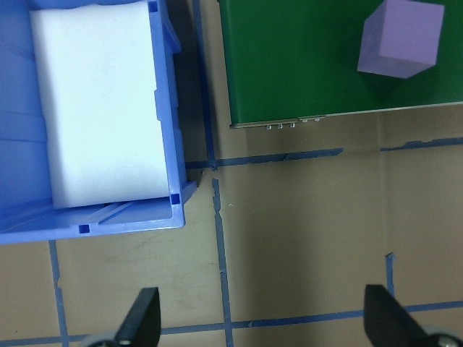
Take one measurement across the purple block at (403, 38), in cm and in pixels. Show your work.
True size ≈ 7.8 cm
Edges: (363, 32), (437, 44)
Size in pixels = √((437 − 363)² + (44 − 32)²) = 75 px
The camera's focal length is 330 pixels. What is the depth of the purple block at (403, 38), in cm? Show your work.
Distance from the camera = focal length × true size / size in pixels = 330 × 7.8 / 75 = 34.3 cm
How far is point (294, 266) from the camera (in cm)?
47.8
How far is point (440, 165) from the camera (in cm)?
46.6
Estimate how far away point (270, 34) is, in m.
0.391
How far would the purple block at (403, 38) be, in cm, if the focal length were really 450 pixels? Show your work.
Distance from the camera = focal length × true size / size in pixels = 450 × 7.8 / 75 = 46.8 cm
